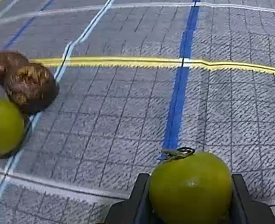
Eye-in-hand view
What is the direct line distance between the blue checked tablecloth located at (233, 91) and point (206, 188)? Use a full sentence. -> A string stretched from the blue checked tablecloth located at (233, 91) to point (206, 188) would measure 3.6in.
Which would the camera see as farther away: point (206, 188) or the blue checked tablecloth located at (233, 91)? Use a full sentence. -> Out of point (206, 188) and the blue checked tablecloth located at (233, 91), the one further from the camera is the blue checked tablecloth located at (233, 91).
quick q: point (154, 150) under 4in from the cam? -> no
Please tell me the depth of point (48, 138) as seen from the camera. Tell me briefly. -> The camera sees point (48, 138) at a depth of 6.6in.
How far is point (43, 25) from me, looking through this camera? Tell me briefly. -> Point (43, 25) is at a depth of 11.2in.
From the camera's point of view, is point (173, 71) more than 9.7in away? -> no
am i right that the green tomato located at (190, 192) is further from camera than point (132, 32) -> no
